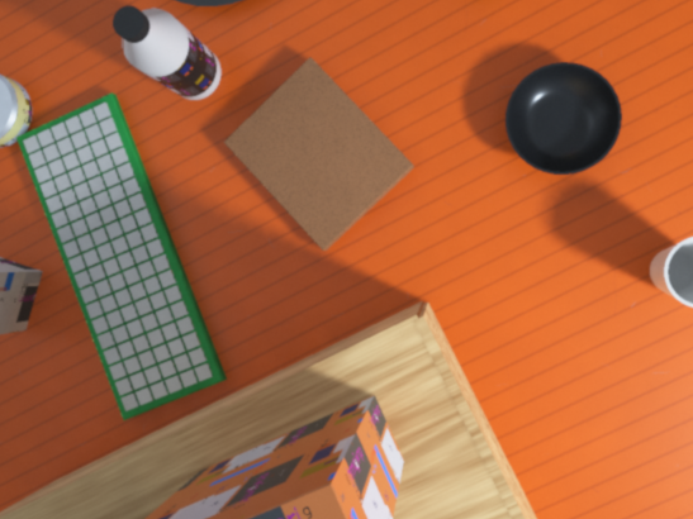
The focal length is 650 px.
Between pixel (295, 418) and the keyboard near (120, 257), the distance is 13 inches.
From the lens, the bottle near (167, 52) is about 25 inches away.
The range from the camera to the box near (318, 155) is 28 inches.
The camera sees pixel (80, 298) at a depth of 30 inches.
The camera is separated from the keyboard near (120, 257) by 29 inches.
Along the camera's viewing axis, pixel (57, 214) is 30 inches out.
